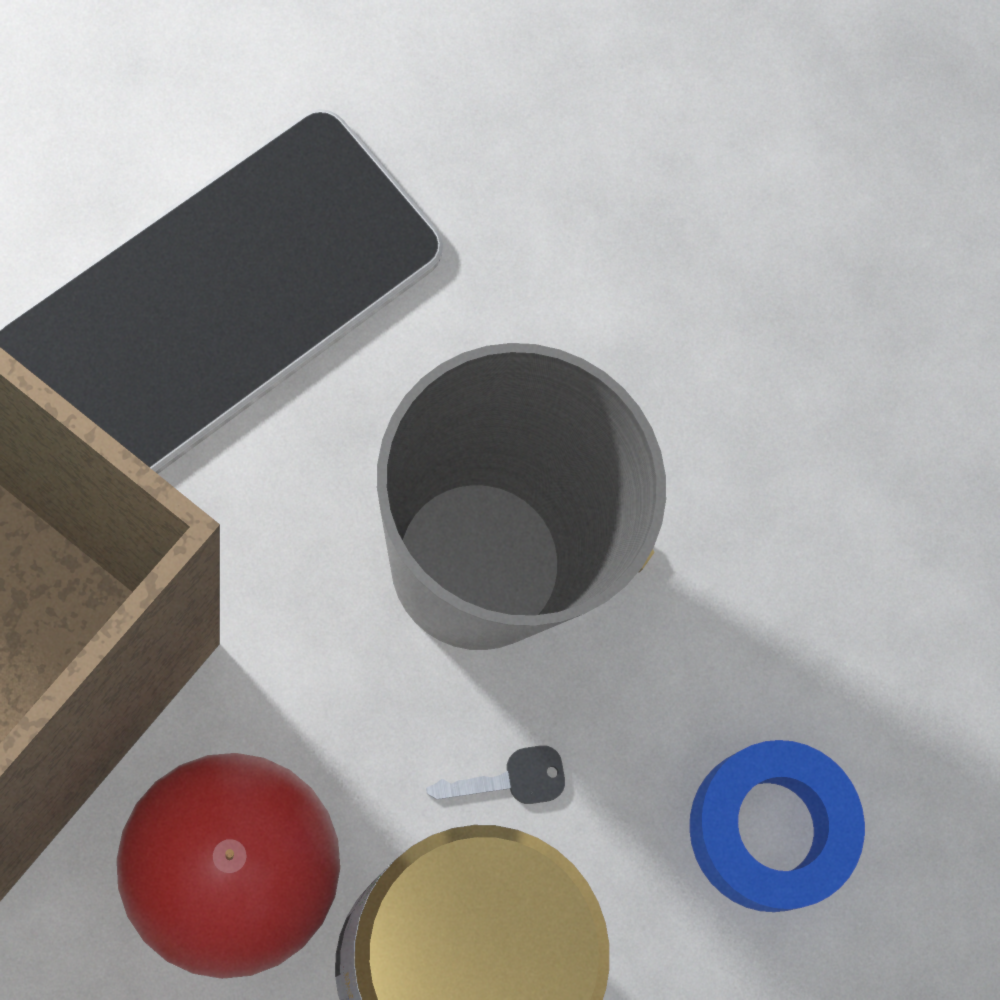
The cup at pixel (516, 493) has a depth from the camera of 72 cm.
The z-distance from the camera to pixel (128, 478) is 53 cm.
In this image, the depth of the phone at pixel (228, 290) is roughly 72 cm.
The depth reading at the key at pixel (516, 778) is 69 cm.
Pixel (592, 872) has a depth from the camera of 69 cm.
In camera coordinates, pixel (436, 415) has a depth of 64 cm.
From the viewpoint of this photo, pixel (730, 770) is 69 cm away.
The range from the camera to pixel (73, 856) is 67 cm.
